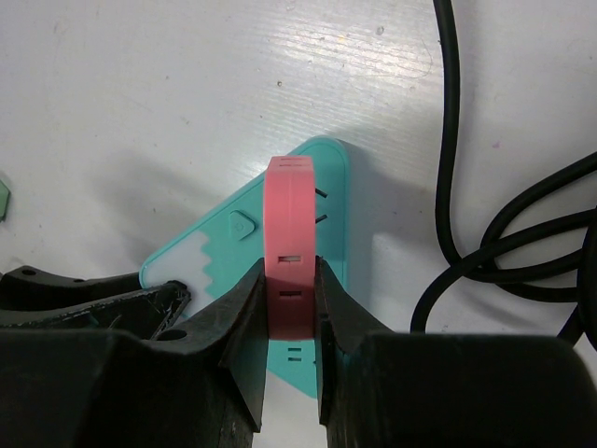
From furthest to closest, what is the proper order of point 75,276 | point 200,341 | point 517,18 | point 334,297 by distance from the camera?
point 75,276
point 517,18
point 334,297
point 200,341

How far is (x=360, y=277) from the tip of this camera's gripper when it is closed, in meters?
0.084

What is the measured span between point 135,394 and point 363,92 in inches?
7.53

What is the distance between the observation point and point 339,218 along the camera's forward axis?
0.651 ft

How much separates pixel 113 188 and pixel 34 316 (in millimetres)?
135

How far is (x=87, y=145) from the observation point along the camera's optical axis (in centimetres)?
30.0

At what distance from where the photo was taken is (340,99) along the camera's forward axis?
203 millimetres

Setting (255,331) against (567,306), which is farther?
(567,306)

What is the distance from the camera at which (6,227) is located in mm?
384

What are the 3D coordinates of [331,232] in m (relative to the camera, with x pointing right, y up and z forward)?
(0.014, -0.006, 0.200)

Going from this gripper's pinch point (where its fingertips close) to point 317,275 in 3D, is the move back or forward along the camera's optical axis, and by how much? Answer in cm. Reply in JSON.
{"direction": "back", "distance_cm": 2.5}

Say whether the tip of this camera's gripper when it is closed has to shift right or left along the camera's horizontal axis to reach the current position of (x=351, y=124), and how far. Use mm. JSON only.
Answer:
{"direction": "right", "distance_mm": 31}

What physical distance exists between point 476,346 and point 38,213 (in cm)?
42.2

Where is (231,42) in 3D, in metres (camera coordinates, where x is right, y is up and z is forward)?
(-0.045, 0.110, 0.223)

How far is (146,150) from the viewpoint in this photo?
0.273 meters

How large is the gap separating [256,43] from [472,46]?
0.393 ft

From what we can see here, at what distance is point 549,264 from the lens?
0.534 feet

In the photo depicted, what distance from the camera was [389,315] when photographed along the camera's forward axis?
22.0 centimetres

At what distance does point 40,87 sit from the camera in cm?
30.9

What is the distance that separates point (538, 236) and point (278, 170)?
12.9cm

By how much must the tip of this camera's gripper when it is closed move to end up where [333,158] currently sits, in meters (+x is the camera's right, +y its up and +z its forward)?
(0.020, 0.052, 0.043)

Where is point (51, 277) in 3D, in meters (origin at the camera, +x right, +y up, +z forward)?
(-0.167, -0.037, 0.239)

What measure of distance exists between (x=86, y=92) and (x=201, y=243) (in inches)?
7.40

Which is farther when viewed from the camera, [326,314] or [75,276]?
[75,276]

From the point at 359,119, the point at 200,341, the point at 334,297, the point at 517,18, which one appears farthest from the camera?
the point at 359,119

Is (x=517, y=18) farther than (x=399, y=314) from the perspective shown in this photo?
No

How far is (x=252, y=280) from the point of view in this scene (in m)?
0.114
